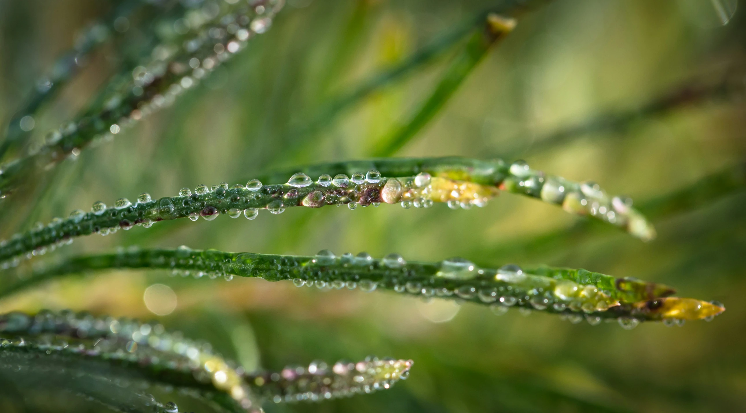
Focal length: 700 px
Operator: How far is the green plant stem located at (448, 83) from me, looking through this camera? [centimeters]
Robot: 6.5 cm.
